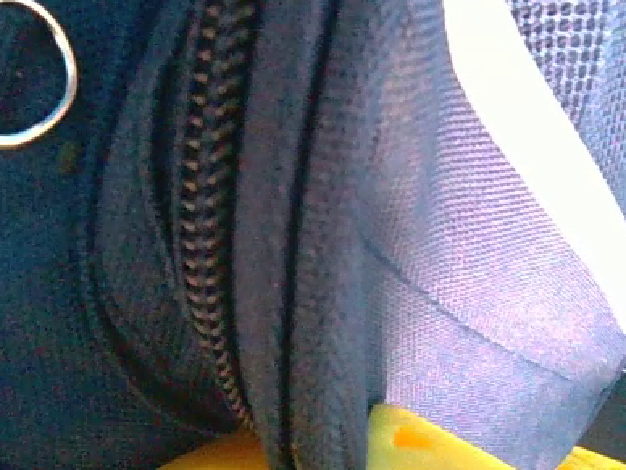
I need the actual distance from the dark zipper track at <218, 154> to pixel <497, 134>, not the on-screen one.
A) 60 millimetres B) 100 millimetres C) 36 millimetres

C)

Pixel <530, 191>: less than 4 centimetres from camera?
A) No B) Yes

A)

